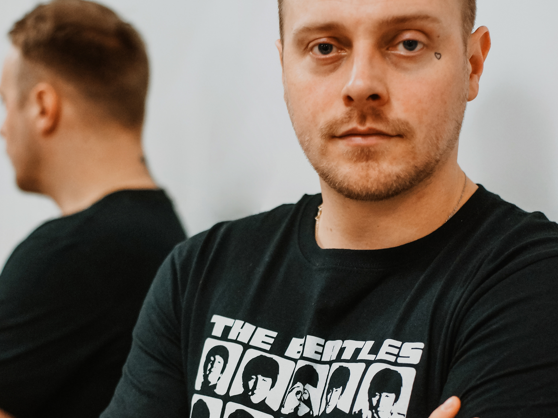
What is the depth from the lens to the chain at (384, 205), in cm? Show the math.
Edges: (321, 188), (476, 188)
Physical size parallel to the image plane: about 12.9 cm
Size in pixels = 476 - 321 = 155 px
Focal length: about 1510 px
Distance = focal length * physical size / size in pixels = 1510 * 12.9 / 155 = 125.7 cm
